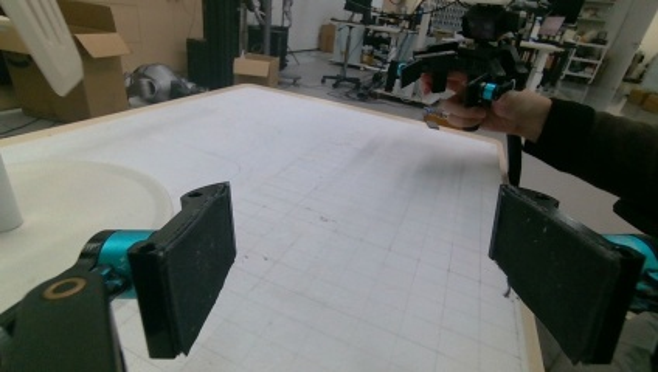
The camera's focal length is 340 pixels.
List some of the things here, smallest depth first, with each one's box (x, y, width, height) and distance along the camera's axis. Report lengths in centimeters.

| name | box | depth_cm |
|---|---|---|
| cardboard box | [0, 2, 129, 120] | 193.5 |
| cardboard box | [233, 54, 46, 33] | 263.3 |
| cardboard box | [627, 88, 23, 17] | 457.5 |
| white shelving unit | [562, 0, 54, 84] | 487.0 |
| cardboard box | [318, 23, 17, 30] | 539.9 |

